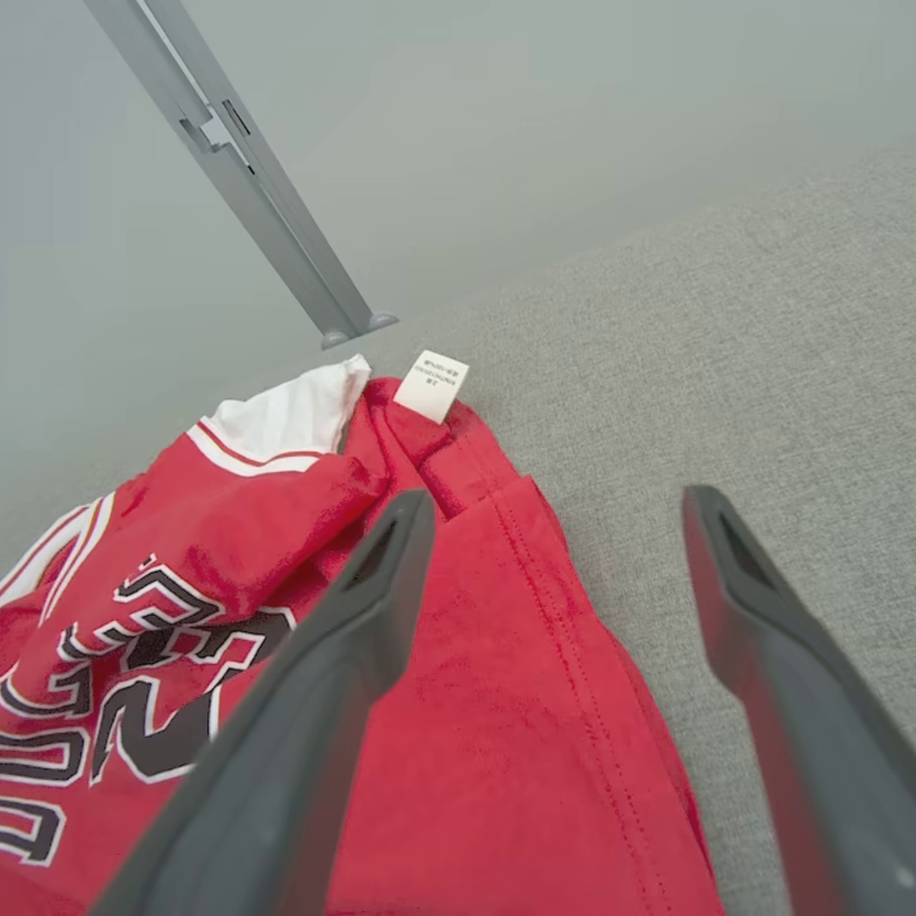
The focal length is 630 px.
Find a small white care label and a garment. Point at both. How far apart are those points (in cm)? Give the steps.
Small white care label: at (428, 389), depth ≈ 30.3 cm
Garment: at (15, 748), depth ≈ 24.4 cm
Gap in the image plane ≈ 21.8 cm
Depth gap = 30.3 − 24.4 = 5.9 cm
Distance = √(gap in the image plane² + depth gap²) = √(21.8² + 5.9²) = 22.6 cm
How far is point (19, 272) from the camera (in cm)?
69.3
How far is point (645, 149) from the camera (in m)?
0.655
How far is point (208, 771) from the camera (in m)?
0.060
